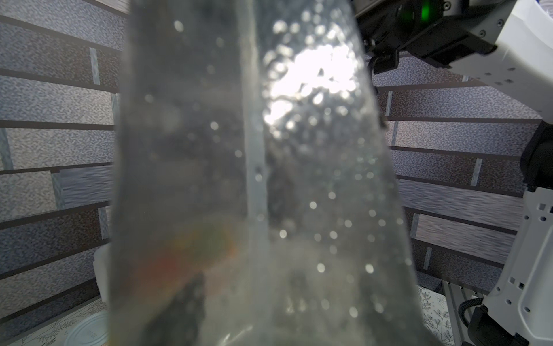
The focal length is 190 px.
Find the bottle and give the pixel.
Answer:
[269, 179]

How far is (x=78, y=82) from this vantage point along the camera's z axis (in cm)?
42.4

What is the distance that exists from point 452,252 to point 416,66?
0.519 meters

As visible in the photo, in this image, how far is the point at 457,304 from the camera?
50.4cm

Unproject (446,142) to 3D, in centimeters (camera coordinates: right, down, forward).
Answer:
(47.0, -7.9, 54.8)

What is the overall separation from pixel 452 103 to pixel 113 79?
881 mm

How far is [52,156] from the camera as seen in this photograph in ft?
1.335

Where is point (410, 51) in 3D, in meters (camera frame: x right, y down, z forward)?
(0.148, -0.128, 0.219)

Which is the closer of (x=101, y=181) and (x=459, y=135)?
(x=101, y=181)

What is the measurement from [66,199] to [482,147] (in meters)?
1.018

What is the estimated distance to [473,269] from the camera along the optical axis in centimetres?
54.6

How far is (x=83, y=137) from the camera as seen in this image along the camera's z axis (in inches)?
17.43

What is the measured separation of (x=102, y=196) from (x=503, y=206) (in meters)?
1.022

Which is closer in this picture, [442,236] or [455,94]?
[455,94]

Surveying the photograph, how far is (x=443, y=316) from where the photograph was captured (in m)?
0.466

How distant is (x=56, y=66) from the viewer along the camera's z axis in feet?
1.300

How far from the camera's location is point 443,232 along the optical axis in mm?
572

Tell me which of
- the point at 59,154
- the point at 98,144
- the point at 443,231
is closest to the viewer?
the point at 59,154
